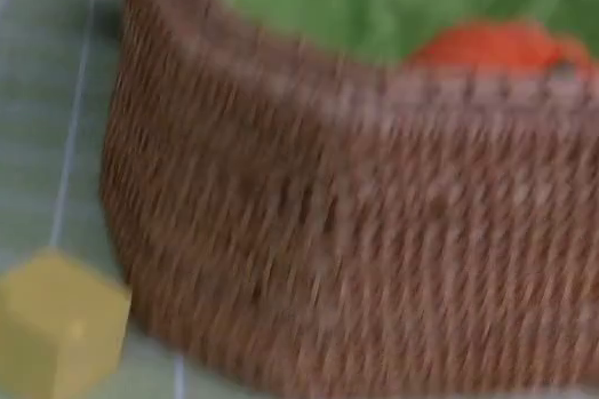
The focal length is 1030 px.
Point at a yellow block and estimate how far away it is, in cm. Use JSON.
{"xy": [48, 329], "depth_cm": 29.8}
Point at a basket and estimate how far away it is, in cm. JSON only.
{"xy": [409, 234], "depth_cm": 29.8}
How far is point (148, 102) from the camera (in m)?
0.328
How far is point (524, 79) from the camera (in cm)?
28.5
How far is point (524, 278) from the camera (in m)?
0.319
